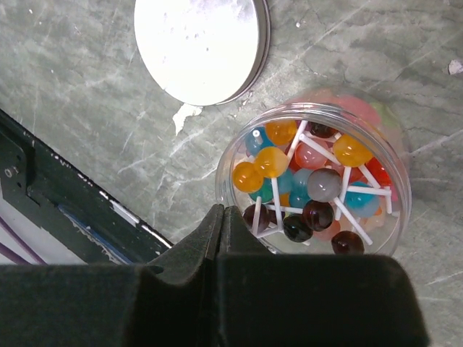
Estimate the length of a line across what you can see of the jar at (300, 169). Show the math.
Real size ~ 8.5 cm
Endpoints: (217, 168), (407, 172)
Size in the image = sqrt((407 - 217)**2 + (172 - 168)**2) = 190 px
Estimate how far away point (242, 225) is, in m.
0.113
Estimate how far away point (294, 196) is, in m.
0.141
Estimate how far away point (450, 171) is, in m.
0.159
